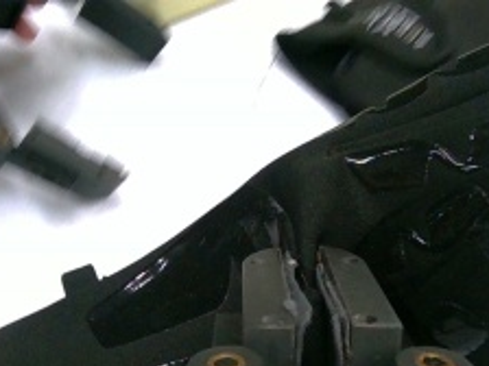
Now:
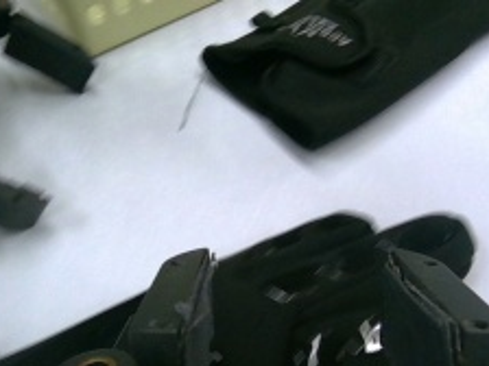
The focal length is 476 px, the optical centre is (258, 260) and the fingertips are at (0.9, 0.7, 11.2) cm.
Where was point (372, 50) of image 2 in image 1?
[450, 51]
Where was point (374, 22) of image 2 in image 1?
[457, 20]
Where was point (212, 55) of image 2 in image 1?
[287, 41]
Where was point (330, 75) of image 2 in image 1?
[407, 74]
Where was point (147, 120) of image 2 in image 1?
[217, 96]
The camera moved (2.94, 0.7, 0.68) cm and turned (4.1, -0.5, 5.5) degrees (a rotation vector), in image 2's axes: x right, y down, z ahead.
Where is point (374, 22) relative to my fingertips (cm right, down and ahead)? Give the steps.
Same point in image 1: (457, 20)
Lens distortion: small
Without the rotation = (457, 20) rotated by (-4.1, 0.5, -5.5) degrees = (433, 43)
Parallax in x = 433 - 374 = 59 px
Pixels from centre = 433 - 258 = 175 px
Depth = (focal length · move right - pixels from centre · move ahead) / parallax = (476 · 2.94 - 175 · 0.68) / 59 = (1399.44 - 119) / 59 = 1280.44 / 59 = 21.7 cm
Right of the camera ≈ 5.3 cm
Down from the camera ≈ -11.0 cm
Offset = (right, down, depth) - fingertips = (5.3, -11.0, 21.7) - (0.9, 0.7, 11.2) = (4.4, -11.7, 10.5) cm
Between the fingers? no
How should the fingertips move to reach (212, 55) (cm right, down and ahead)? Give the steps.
Same point in image 1: (287, 41)
Lens distortion: small
Without the rotation = (287, 41) rotated by (-4.1, 0.5, -5.5) degrees = (271, 79)
Parallax in x = 271 - 212 = 59 px
Pixels from centre = 271 - 258 = 13 px
Depth = (focal length · move right - pixels from centre · move ahead) / parallax = (476 · 2.94 - 13 · 0.68) / 59 = (1399.44 - 8.84) / 59 = 1390.6 / 59 = 23.6 cm
Right of the camera = (x - centre x) · depth / focal length = (212 - 258) · 23.6 / 476 = -2.3 cm
Down from the camera = (y - centre y) · depth / focal length = (55 - 260) · 23.6 / 476 = -10.2 cm
Offset = (right, down, depth) - fingertips = (-2.3, -10.2, 23.6) - (0.9, 0.7, 11.2) = (-3.2, -10.9, 12.4) cm
Between the fingers? no
